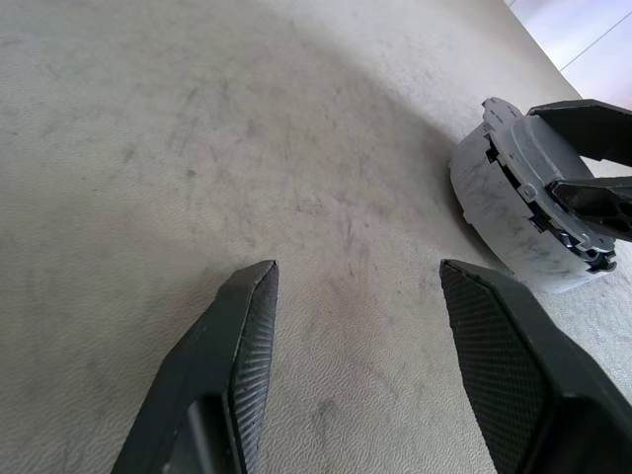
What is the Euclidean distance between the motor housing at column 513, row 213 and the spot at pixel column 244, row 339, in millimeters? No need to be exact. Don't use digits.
Ninety-six millimetres

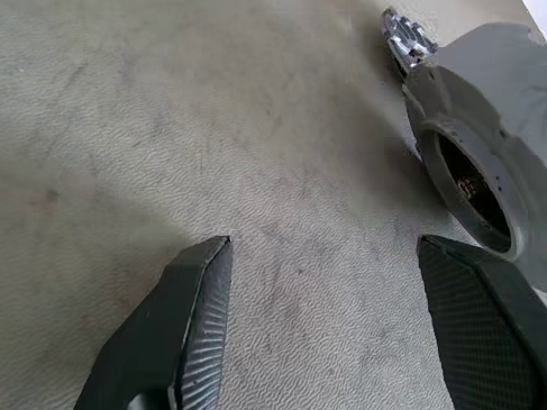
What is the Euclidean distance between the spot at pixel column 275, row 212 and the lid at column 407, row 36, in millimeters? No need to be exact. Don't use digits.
One hundred eight millimetres

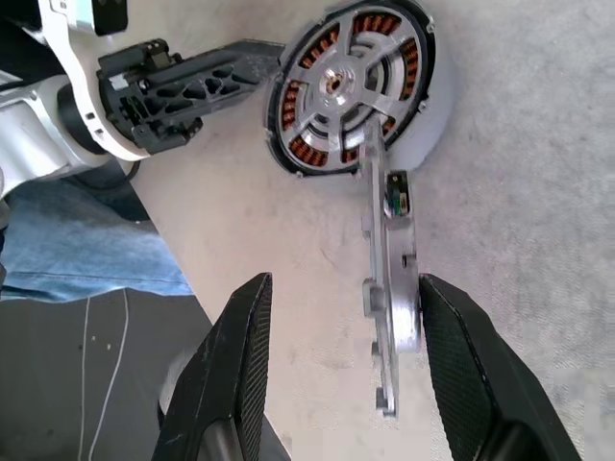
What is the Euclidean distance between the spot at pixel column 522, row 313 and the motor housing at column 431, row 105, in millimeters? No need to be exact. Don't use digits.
Eighty-eight millimetres

